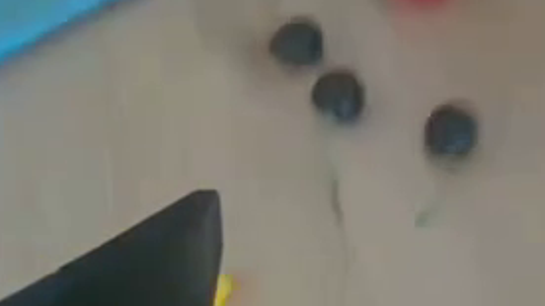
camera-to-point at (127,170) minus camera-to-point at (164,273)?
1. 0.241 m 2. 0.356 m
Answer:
1
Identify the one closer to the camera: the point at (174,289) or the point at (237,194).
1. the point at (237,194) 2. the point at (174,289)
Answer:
2
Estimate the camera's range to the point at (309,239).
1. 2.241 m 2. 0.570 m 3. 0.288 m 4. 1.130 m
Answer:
3
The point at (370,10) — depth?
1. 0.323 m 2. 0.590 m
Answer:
1
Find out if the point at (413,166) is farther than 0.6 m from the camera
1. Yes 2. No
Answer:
2
